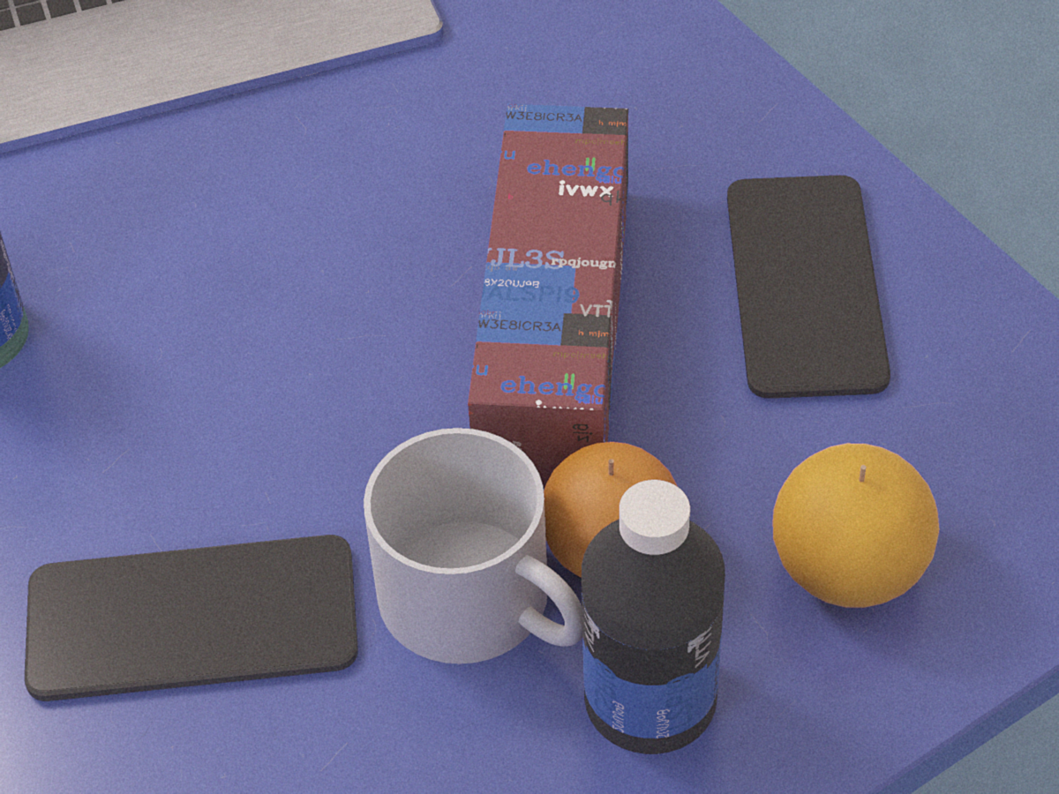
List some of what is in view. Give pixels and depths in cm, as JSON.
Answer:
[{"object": "box", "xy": [552, 282], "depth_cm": 116.8}, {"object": "phone", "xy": [190, 617], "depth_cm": 111.7}]

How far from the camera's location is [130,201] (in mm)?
1307

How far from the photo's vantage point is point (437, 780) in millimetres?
1066

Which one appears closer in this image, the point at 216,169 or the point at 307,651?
the point at 307,651

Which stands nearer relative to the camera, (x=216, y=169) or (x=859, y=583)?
(x=859, y=583)

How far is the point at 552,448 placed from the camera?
3.751ft

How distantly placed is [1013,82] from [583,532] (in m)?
1.312

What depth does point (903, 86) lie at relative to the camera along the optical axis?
2.262 metres

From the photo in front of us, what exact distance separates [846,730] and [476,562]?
201mm

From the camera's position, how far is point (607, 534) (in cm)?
100.1

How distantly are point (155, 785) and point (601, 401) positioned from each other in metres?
0.281

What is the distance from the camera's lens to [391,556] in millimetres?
1053

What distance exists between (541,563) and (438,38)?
43.9cm

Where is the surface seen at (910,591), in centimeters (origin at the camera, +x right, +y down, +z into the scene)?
(18.8, 9.6, 112.4)

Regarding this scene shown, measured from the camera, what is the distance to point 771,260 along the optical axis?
125.3 cm

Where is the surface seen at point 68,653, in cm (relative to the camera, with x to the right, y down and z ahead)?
(-22.4, 12.5, 110.7)

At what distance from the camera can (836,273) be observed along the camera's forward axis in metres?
1.245

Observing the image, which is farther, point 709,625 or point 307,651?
point 307,651
